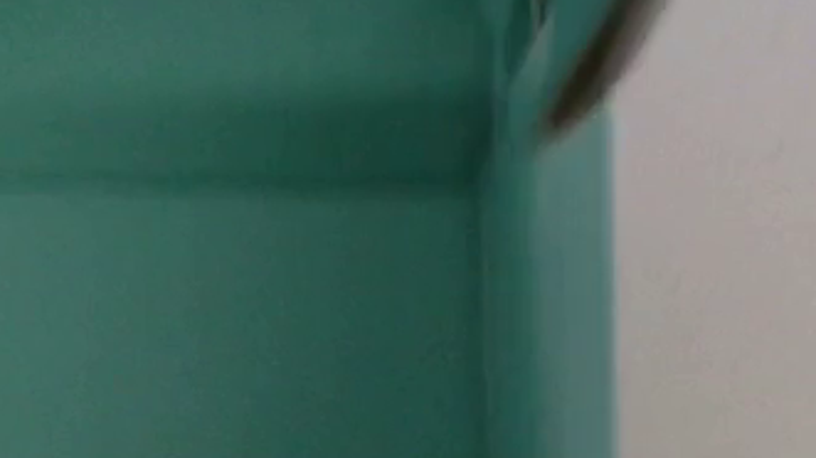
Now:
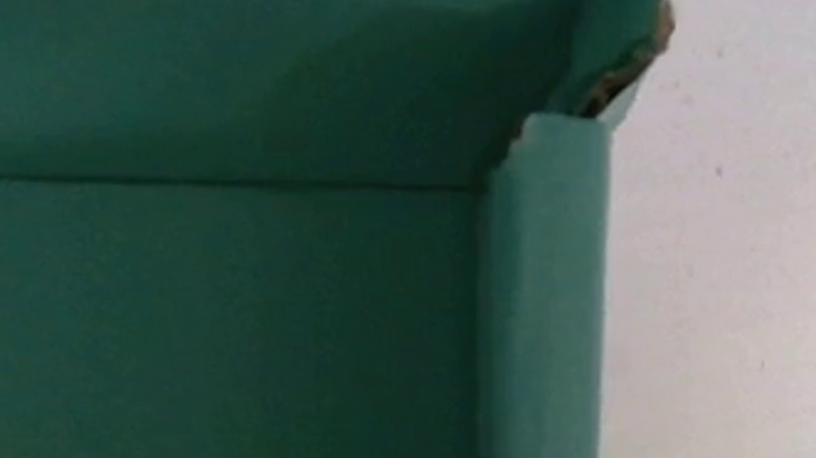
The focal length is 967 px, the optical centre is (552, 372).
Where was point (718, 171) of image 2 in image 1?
[777, 176]
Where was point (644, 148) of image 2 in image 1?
[696, 161]
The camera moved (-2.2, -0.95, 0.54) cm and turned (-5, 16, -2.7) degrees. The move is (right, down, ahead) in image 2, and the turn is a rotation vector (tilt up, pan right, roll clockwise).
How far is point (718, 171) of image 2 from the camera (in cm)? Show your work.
Same point in image 1: (777, 176)
Lens distortion: small
With the camera's turn undone = (777, 176) rotated by (5, -16, 2.7) degrees = (516, 97)
Shift in x = 516 − 718 = -202 px
Pixels from centre = 516 − 552 = -36 px
Depth = (focal length × move right − pixels from centre × move ahead) / shift = (967 × (-2.2) − (-36) × 0.54) / (-202) = (-2127.4 − (-19.44)) / (-202) = -2107.96 / (-202) = 10.4 cm
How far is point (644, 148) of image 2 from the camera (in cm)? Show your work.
Same point in image 1: (696, 161)
Lens distortion: small
With the camera's turn undone = (696, 161) rotated by (5, -16, 2.7) degrees = (436, 72)
Shift in x = 436 − 644 = -208 px
Pixels from centre = 436 − 552 = -116 px
Depth = (focal length × move right − pixels from centre × move ahead) / shift = (967 × (-2.2) − (-116) × 0.54) / (-208) = (-2127.4 − (-62.64)) / (-208) = -2064.76 / (-208) = 9.9 cm
